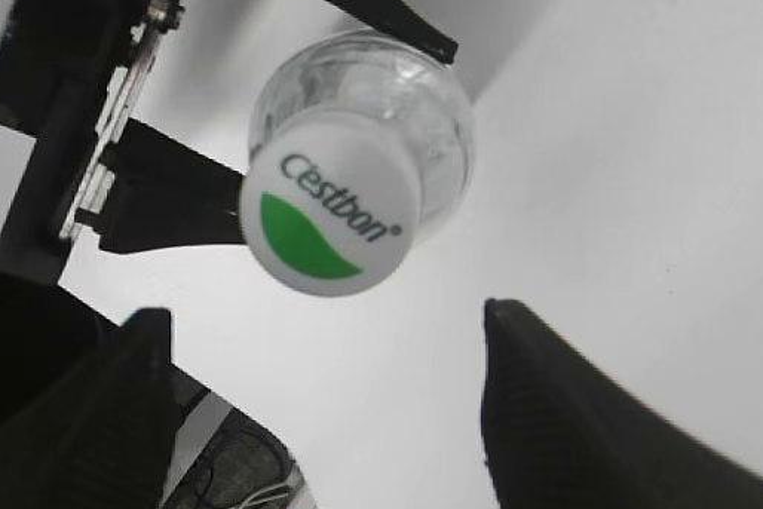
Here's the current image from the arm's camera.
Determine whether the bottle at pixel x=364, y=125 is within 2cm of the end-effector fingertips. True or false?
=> false
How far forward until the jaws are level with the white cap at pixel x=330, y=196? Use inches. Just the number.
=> 0.7
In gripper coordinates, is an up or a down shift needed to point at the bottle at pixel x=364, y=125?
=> up
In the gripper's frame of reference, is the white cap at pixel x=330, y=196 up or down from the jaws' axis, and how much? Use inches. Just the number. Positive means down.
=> -0.9
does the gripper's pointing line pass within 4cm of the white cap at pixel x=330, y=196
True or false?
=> true
